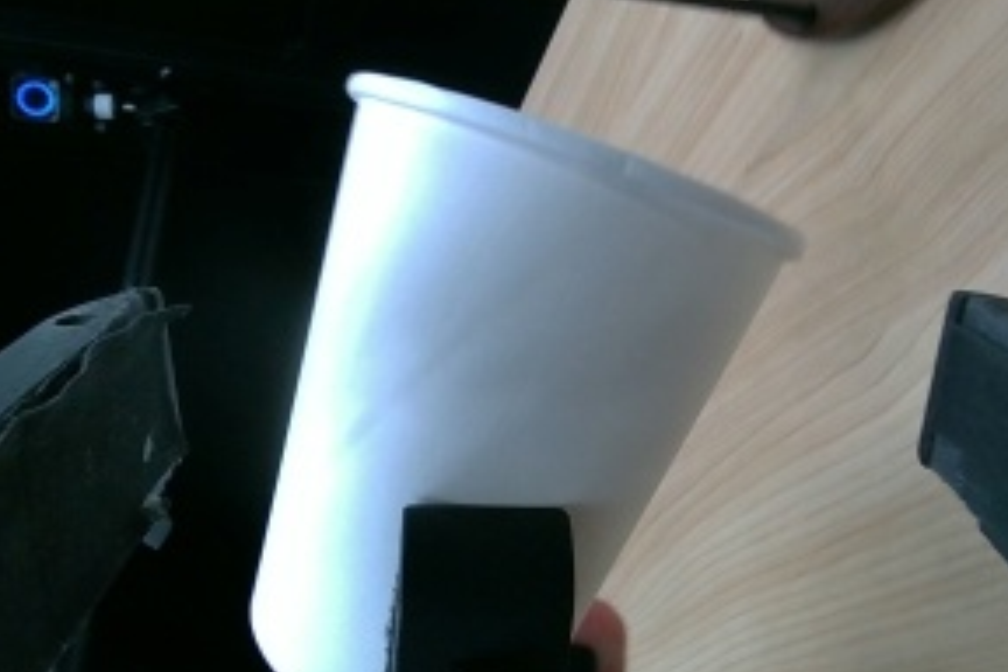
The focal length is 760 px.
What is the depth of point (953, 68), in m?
0.224
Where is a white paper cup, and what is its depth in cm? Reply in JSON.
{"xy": [544, 274], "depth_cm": 9.9}
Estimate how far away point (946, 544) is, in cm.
21.3
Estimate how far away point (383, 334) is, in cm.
10.8
